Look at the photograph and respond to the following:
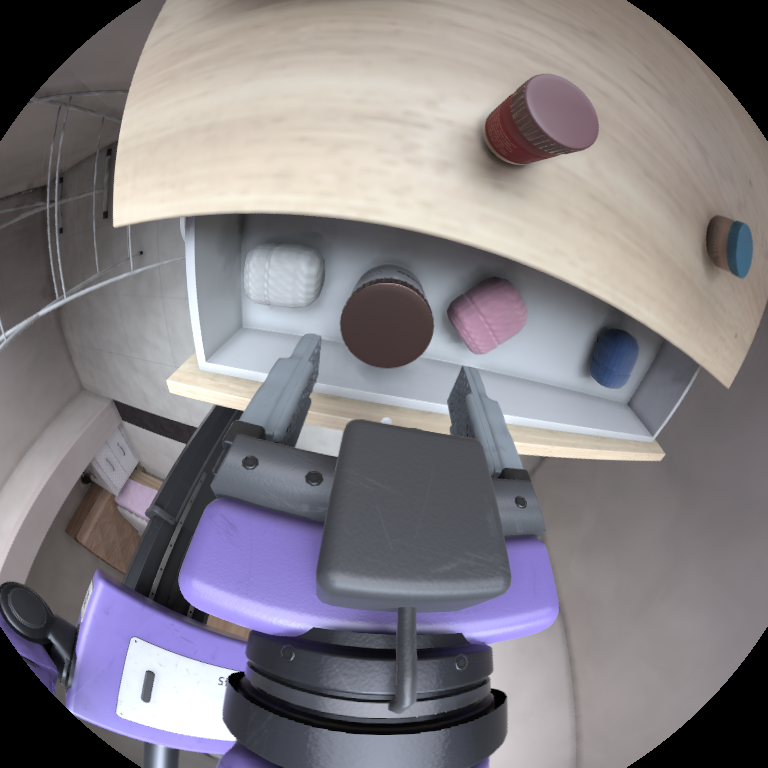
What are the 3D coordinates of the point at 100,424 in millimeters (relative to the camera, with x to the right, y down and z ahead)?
(-2106, 301, 1231)

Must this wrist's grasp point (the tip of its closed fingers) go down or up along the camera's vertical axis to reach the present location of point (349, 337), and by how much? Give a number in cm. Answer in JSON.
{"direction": "up", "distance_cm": 3.2}

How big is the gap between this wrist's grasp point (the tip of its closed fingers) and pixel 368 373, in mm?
143

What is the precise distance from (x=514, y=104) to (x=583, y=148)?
0.032 metres

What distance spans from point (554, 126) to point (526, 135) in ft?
0.048

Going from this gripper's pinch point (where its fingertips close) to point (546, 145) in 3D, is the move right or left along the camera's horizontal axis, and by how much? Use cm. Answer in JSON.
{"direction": "right", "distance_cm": 6.2}

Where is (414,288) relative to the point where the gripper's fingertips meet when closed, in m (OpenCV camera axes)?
(0.023, -0.073, 0.063)

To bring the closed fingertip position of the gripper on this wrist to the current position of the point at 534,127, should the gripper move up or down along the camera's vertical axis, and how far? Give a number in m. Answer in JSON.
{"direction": "up", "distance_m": 0.088}

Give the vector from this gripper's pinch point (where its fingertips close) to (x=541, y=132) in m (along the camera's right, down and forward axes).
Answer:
(0.056, -0.086, -0.099)

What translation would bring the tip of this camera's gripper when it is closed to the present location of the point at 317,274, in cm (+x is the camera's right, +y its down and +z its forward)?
(-6.9, -10.2, 9.6)

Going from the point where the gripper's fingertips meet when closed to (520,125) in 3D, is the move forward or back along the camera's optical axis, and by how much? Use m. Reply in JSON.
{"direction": "back", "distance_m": 0.093}

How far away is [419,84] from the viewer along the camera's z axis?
83mm

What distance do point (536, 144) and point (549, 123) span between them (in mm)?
15

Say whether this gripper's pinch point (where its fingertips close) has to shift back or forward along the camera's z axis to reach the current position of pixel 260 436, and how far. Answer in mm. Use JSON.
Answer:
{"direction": "back", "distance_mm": 75}

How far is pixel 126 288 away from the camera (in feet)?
2.979

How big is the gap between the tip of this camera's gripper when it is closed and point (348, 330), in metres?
0.088

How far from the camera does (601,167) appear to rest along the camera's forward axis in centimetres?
9.5

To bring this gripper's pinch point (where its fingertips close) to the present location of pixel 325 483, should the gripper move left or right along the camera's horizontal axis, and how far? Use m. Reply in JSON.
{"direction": "left", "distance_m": 0.018}

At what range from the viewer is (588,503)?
1.000 m

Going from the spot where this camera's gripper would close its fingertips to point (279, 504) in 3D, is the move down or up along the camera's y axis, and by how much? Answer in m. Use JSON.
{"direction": "down", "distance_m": 0.037}
